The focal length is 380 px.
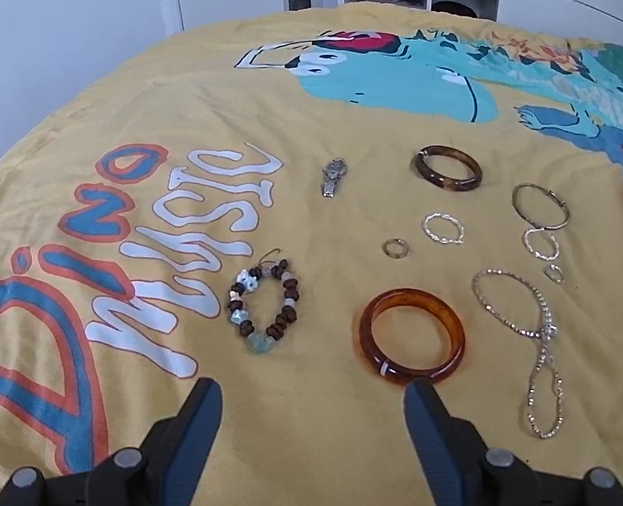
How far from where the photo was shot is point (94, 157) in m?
0.45

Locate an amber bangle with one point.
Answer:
[411,335]

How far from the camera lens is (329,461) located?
187 millimetres

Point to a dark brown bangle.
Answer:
(446, 168)

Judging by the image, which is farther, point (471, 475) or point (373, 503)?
point (373, 503)

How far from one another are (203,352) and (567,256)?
329 millimetres

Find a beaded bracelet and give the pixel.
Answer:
(264, 305)

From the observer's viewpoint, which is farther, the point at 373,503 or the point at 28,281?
the point at 28,281

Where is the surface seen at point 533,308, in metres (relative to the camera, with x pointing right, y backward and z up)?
(0.177, -0.259, -0.040)

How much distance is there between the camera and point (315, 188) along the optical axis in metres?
0.37

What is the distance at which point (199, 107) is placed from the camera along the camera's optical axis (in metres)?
0.50

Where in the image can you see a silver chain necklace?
(547, 332)

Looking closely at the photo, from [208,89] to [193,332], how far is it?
0.46 meters

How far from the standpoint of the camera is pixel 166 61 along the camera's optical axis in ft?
2.46

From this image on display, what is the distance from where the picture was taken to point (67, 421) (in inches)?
7.65

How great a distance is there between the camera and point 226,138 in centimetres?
43.5

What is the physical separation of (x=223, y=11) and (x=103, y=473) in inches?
88.63

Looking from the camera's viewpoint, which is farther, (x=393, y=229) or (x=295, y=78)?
(x=295, y=78)

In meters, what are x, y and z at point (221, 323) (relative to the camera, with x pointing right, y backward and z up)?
(-0.063, -0.253, -0.049)

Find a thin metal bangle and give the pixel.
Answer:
(540, 205)

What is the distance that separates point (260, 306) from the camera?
0.877 feet

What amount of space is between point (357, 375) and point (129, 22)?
222.7cm

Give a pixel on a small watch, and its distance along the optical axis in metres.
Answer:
(334, 177), 0.382 metres
